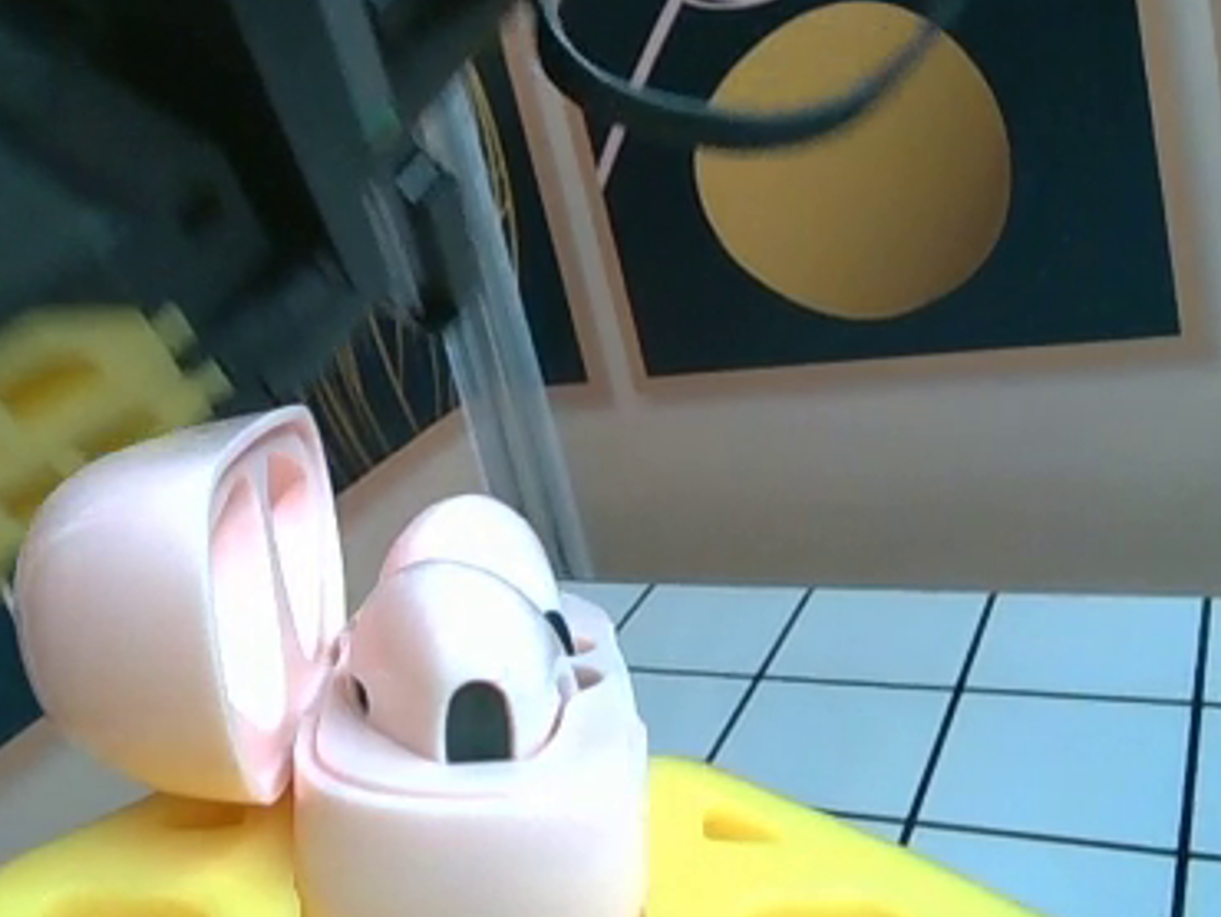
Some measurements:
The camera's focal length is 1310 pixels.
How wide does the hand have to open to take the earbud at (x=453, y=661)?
13 millimetres
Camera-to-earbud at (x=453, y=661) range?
71 millimetres
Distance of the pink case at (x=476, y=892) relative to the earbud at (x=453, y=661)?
12 millimetres
